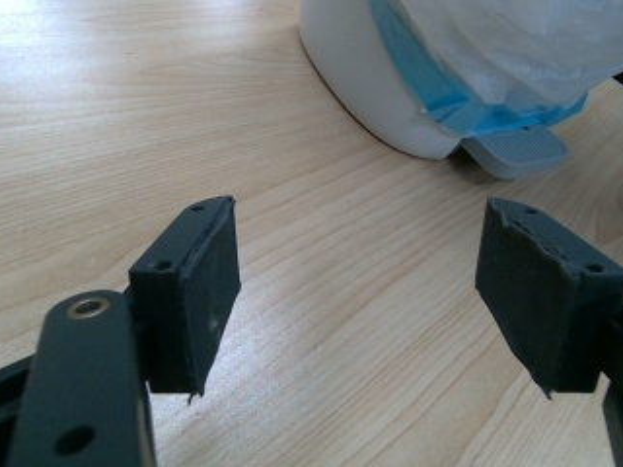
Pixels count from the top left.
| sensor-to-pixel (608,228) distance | 10.5 inches |
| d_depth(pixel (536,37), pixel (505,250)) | 3.0 inches |
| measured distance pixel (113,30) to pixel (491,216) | 9.8 inches |
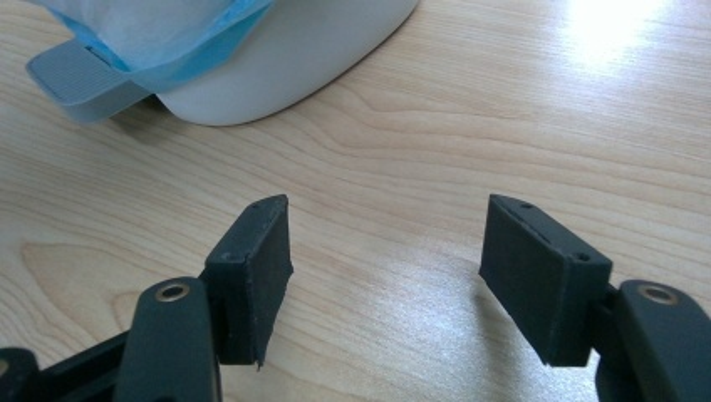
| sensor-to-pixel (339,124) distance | 6.5 inches |
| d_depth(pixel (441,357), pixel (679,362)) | 2.2 inches |
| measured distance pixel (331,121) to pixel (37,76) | 5.4 inches |
